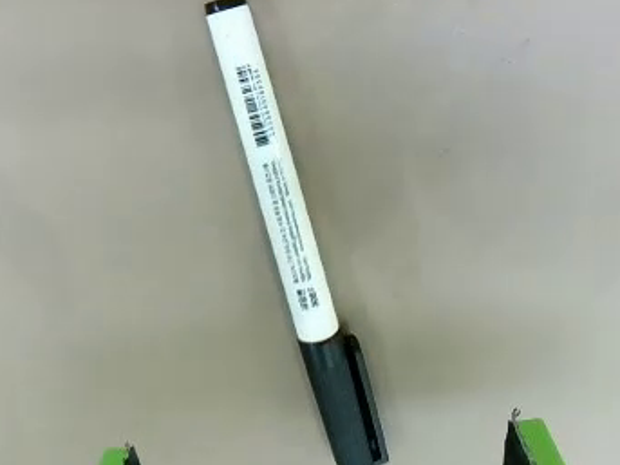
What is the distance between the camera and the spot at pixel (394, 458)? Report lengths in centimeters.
around 19.4 cm
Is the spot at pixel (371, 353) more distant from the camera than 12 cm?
yes
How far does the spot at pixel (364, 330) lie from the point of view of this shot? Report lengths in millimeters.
around 177 mm
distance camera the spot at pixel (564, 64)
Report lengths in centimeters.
around 15.2 cm
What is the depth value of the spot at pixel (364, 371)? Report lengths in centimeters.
around 17.6 cm
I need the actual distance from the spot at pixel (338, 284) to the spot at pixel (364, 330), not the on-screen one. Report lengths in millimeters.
around 15 mm
